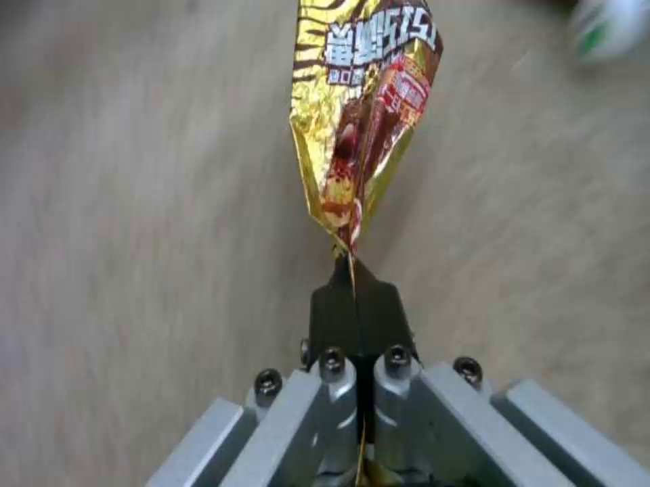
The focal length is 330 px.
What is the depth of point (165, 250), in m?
0.170
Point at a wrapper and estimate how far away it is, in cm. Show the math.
Position in the image: (366, 58)
Edges: (290, 121), (412, 129)
Span in pixels = sqrt((412 - 290)^2 + (129 - 121)^2) = 122 px
Physical span ≈ 4.6 cm
Distance from the camera = focal length * physical span / span in pixels = 330 * 4.6 / 122 = 12.4 cm
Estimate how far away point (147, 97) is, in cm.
21.4
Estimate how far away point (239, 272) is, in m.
0.163
